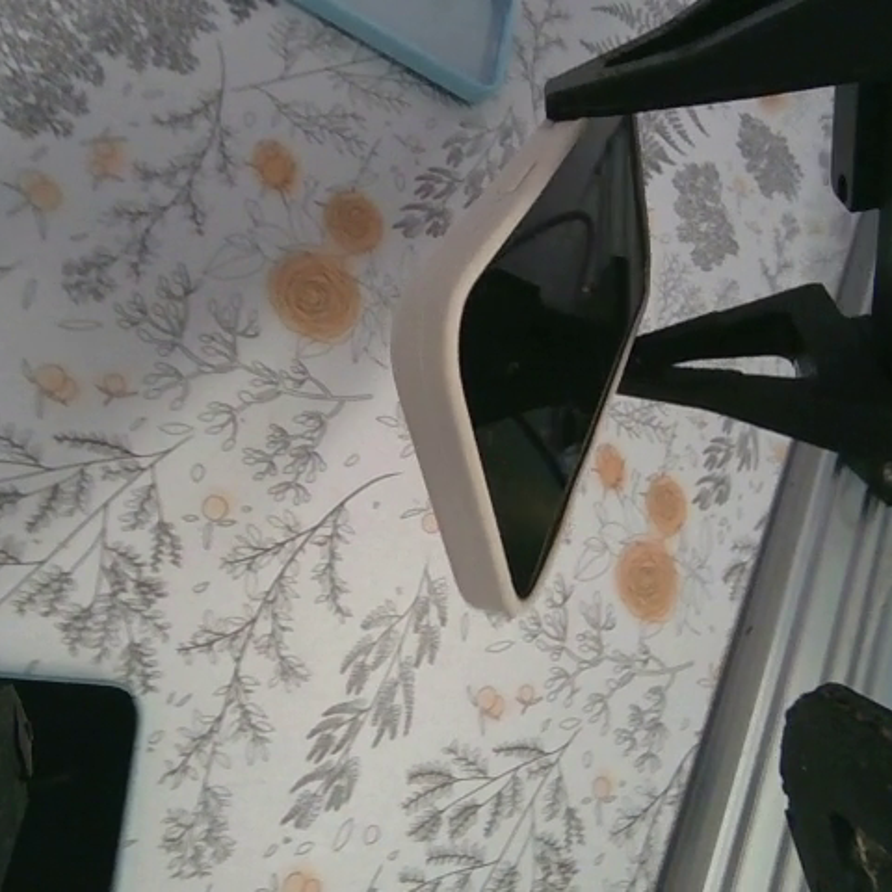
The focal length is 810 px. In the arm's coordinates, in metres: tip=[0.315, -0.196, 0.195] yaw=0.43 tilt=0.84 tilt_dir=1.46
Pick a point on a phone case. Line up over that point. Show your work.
Phone case: pixel (472, 506)
Going straight down, the gripper lands at: (111, 688)
Gap right in the image ≈ 0.030 m
Gap up in the image ≈ 0.035 m
Image right, in the arm's axes = (cos(yaw), sin(yaw)) = (cos(0.43), sin(0.43)) = (0.909, 0.417)
Image up, in the arm's axes = (-sin(yaw), cos(yaw)) = (-0.417, 0.909)
Move = gap right × image right + gap up × image up = 0.030 × (0.909, 0.417) + 0.035 × (-0.417, 0.909) = (0.013, 0.044) m
Target = tip + move = (0.315, -0.196) + (0.013, 0.044) = (0.328, -0.152) m
Length of the move = √(0.013² + 0.044²) = 0.046 m
Already lined up (within 0.02 m)? 0.046 ≥ 0.02, so no
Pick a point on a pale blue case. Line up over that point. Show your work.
Pale blue case: pixel (445, 45)
Going straight down, the gripper lands at: (111, 688)
Gap right in the image ≈ 0.132 m
Gap up in the image ≈ 0.296 m
Image right, in the arm's axes = (cos(yaw), sin(yaw)) = (cos(0.43), sin(0.43)) = (0.909, 0.417)
Image up, in the arm's axes = (-sin(yaw), cos(yaw)) = (-0.417, 0.909)
Move = gap right × image right + gap up × image up = 0.132 × (0.909, 0.417) + 0.296 × (-0.417, 0.909) = (-0.003, 0.324) m
Target = tip + move = (0.315, -0.196) + (-0.003, 0.324) = (0.312, 0.128) m
Length of the move = √((-0.003)² + 0.324²) = 0.324 m
Already lined up (within 0.02 m)? 0.324 ≥ 0.02, so no
